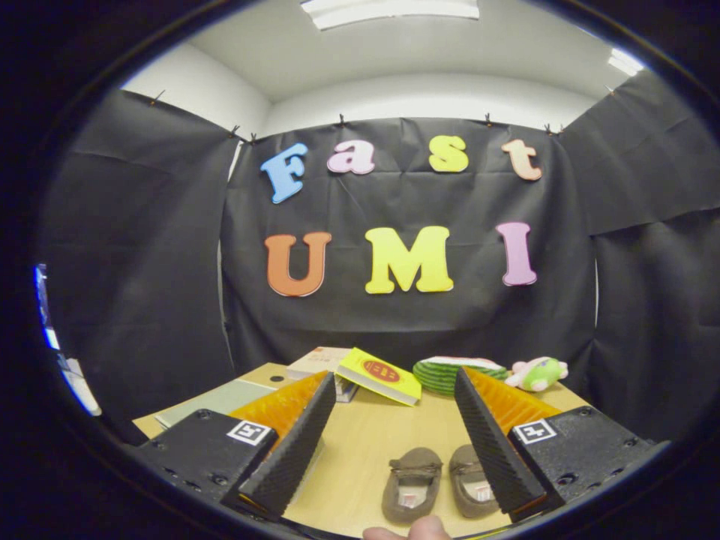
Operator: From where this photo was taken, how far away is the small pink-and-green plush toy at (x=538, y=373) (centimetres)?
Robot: 49.9 cm.
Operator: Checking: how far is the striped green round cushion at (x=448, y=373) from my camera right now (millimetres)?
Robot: 612 mm.
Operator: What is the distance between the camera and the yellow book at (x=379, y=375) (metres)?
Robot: 0.638 m.
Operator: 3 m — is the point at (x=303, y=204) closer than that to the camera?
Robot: Yes.
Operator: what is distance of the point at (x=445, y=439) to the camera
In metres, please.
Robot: 0.379 m.
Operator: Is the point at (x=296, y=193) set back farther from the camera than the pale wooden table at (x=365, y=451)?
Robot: Yes.
